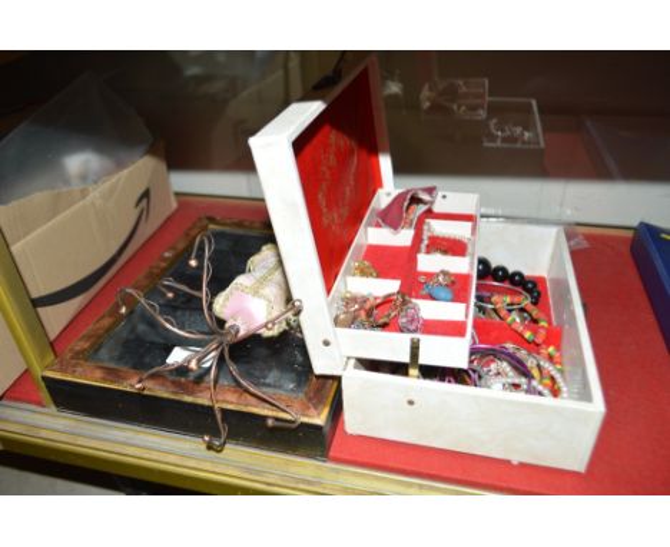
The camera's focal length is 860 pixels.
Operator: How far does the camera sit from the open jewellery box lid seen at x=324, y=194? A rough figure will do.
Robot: 62 centimetres
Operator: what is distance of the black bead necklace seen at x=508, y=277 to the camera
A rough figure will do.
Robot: 76 centimetres
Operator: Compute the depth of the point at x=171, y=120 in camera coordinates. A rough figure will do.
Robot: 98 centimetres
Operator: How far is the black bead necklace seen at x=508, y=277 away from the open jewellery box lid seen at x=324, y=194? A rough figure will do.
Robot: 22 centimetres
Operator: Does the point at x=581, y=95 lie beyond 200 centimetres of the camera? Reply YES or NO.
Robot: NO
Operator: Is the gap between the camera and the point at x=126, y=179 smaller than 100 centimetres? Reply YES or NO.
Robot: YES
